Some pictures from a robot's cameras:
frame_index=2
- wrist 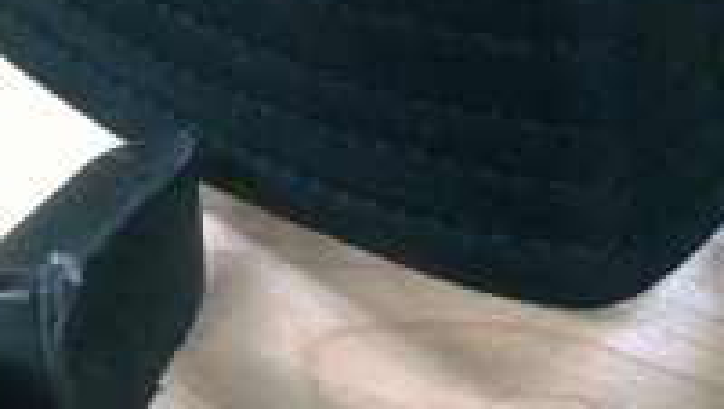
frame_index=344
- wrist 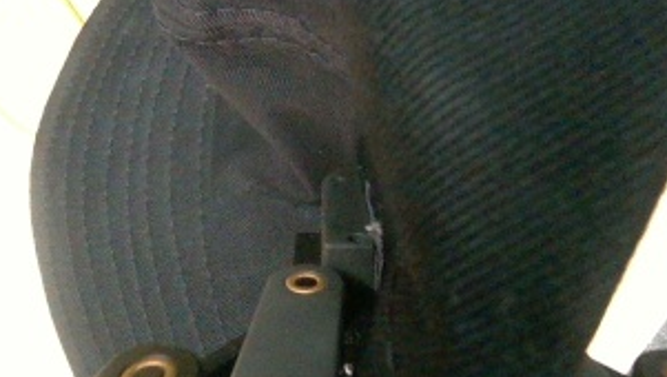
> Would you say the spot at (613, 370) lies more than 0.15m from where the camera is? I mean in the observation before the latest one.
No
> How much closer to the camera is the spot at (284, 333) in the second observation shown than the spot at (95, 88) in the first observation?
0.056m
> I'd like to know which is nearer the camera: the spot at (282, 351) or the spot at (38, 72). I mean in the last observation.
The spot at (282, 351)
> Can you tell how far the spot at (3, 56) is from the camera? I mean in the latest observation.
About 0.326m
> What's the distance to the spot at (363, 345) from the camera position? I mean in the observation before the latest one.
About 0.114m
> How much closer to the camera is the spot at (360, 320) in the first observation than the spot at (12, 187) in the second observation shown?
0.196m
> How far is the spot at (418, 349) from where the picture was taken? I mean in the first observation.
About 0.113m
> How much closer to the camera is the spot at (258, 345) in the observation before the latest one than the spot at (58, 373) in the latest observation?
0.180m
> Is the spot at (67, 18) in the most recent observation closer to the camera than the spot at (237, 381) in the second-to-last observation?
No
